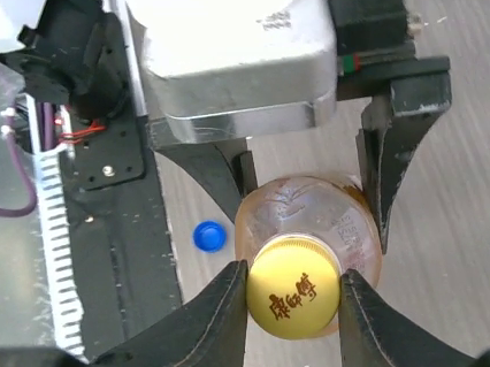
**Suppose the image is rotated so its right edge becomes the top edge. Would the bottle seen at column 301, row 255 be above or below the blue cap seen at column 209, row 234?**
Above.

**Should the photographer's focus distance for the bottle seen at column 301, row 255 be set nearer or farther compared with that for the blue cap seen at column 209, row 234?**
Nearer.

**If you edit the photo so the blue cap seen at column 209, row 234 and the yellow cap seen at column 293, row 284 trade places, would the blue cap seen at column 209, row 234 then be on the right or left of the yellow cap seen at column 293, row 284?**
Right.

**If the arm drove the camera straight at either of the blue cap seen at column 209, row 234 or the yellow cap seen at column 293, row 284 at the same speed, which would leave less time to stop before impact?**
The yellow cap.

